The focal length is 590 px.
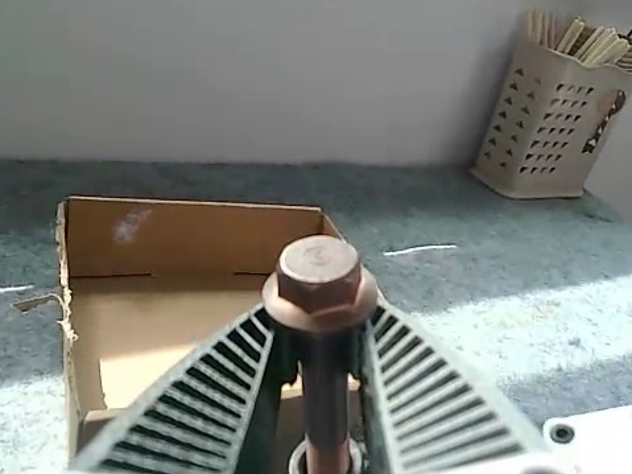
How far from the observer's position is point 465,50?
58.9 cm

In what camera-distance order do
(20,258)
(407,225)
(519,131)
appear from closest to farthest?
1. (20,258)
2. (407,225)
3. (519,131)

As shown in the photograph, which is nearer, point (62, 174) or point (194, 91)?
point (62, 174)

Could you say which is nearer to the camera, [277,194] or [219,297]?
[219,297]

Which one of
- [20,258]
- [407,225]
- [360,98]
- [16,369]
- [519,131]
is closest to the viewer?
[16,369]

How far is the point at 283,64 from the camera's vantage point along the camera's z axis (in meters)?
0.51

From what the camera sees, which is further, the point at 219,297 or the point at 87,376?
the point at 219,297

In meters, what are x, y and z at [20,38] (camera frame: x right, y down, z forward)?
(-0.198, -0.133, 0.407)

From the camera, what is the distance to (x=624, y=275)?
55.1cm

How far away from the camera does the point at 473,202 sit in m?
0.61

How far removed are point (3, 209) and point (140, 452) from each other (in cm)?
35.7

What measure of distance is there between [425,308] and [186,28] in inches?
10.80

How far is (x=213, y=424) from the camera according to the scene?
9.5cm

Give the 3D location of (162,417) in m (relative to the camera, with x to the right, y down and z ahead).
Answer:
(-0.024, 0.028, 0.095)

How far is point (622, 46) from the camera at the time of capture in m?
0.57

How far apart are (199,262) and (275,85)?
20.8 centimetres

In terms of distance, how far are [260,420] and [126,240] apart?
264mm

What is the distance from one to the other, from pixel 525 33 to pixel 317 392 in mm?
568

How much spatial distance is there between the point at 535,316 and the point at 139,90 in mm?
348

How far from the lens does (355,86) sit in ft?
1.82

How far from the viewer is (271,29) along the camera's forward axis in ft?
1.58

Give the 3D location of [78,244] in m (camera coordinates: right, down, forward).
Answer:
(-0.130, 0.004, 0.335)

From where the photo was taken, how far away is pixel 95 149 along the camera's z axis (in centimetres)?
47.5
